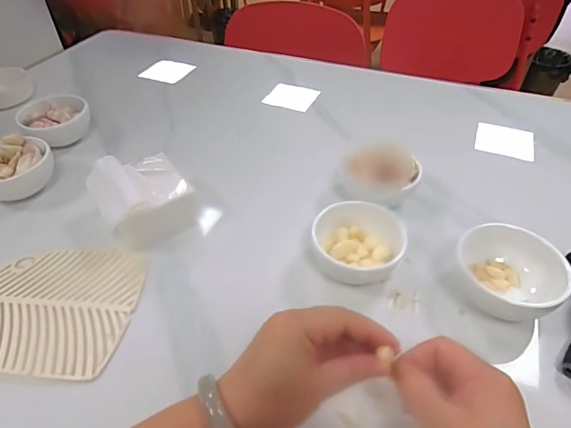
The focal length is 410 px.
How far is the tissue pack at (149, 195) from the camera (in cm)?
46.8
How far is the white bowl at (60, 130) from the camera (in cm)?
60.6
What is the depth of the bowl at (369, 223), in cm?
42.7
